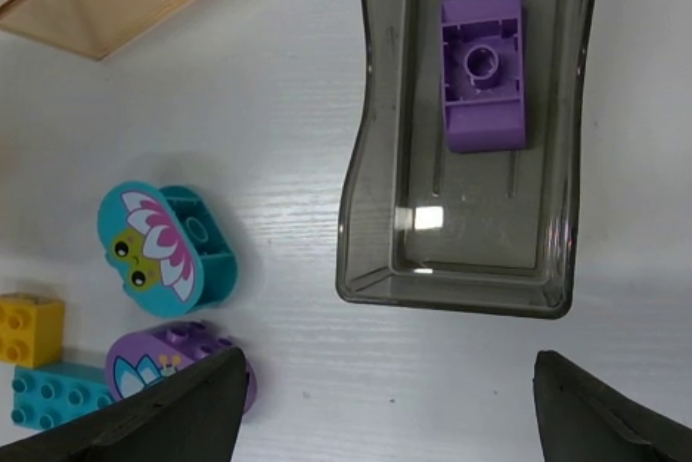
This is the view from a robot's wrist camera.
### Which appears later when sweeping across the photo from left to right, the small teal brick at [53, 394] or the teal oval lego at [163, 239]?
The teal oval lego

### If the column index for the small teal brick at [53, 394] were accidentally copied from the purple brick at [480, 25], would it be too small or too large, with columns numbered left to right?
Too large

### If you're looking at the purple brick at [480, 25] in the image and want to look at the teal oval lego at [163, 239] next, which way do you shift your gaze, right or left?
Left

